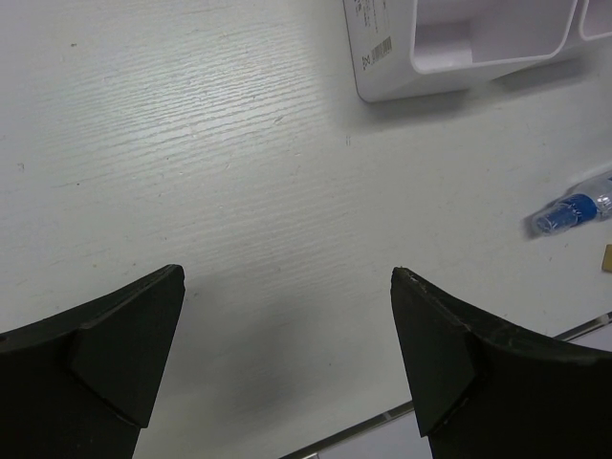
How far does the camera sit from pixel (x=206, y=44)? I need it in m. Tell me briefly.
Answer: Pixel (x=206, y=44) has a depth from the camera of 0.227 m.
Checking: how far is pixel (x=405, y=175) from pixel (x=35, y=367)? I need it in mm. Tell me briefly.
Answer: Pixel (x=35, y=367) lies at a distance from pixel (x=405, y=175) of about 244 mm.
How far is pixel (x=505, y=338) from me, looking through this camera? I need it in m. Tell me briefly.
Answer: The distance from the camera to pixel (x=505, y=338) is 0.077 m.
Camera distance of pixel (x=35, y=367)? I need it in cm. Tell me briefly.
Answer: Looking through the camera, pixel (x=35, y=367) is about 6.8 cm away.
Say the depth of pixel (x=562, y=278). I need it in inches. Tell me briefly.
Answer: In camera coordinates, pixel (x=562, y=278) has a depth of 12.3 in.
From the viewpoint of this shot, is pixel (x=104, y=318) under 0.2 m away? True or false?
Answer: true
